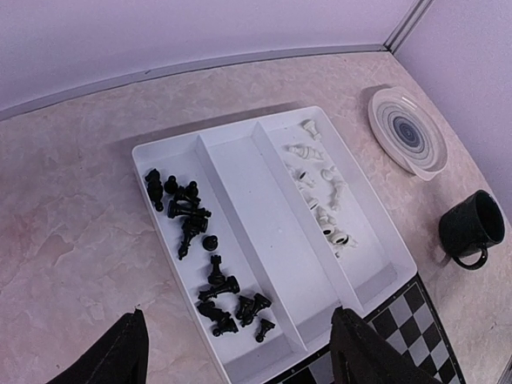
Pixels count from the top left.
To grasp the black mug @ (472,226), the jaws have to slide right.
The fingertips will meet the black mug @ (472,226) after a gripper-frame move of 34.2 centimetres right, 13.1 centimetres down and 21.5 centimetres forward.
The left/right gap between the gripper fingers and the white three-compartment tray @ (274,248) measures 4.5 centimetres right.
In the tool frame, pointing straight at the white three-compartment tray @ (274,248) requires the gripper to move down.
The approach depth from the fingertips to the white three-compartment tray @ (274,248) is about 20.3 centimetres.
